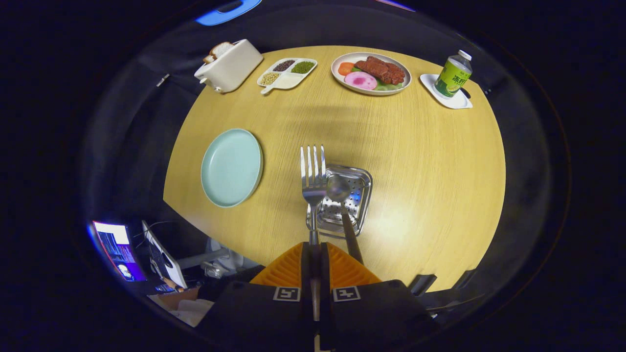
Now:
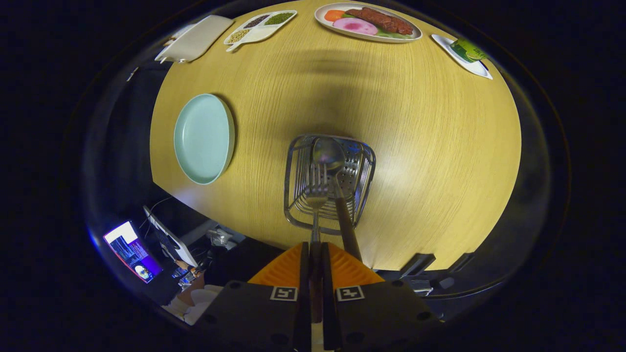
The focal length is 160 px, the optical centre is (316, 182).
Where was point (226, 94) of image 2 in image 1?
[257, 134]
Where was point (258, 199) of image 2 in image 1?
[273, 226]
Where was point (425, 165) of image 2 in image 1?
[414, 194]
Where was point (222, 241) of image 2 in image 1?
[216, 274]
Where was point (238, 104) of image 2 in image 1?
[268, 144]
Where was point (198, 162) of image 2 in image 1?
[222, 189]
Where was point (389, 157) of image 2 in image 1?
[384, 190]
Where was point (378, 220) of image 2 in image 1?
[378, 244]
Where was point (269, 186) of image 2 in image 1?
[286, 214]
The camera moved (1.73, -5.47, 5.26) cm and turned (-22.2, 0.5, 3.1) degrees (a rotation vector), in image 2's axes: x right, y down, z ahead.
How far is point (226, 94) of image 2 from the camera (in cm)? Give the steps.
Same point in image 1: (257, 134)
Lens distortion: too large to triangulate
Estimated depth ≈ 23.4 cm
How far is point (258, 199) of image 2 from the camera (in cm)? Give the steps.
Same point in image 1: (273, 226)
Lens distortion: too large to triangulate
Estimated depth ≈ 28.9 cm
